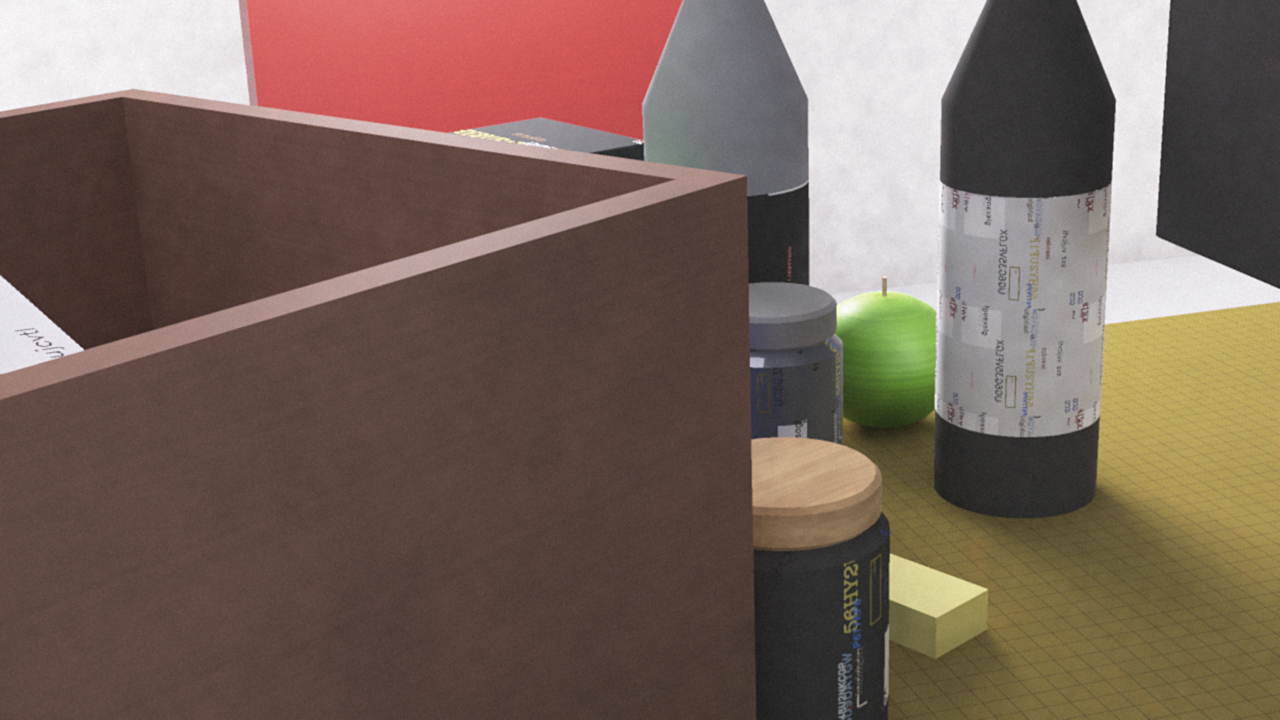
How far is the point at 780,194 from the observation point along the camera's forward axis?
0.758 metres

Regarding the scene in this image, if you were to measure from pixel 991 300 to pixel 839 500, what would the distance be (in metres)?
0.239

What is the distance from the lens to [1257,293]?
129.40 inches

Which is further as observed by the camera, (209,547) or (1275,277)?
(1275,277)

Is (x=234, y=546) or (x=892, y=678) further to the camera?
(x=892, y=678)

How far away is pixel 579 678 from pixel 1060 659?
0.268 meters

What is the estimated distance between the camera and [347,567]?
1.249 feet

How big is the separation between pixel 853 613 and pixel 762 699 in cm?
4.1

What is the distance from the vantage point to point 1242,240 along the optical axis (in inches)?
26.84

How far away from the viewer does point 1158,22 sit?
11.091 feet

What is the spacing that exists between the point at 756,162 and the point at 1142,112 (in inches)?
113.52

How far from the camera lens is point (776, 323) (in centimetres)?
68.4

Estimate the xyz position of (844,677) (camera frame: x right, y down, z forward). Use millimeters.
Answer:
(67, 104, 554)

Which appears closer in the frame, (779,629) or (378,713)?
(378,713)

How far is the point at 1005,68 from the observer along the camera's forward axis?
72.2cm

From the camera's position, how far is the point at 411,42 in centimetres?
197.8

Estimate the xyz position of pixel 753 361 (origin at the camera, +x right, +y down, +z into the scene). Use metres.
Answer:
(0.046, 0.001, 0.690)

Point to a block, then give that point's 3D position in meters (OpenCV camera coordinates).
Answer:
[933, 608], at (0.114, 0.096, 0.656)
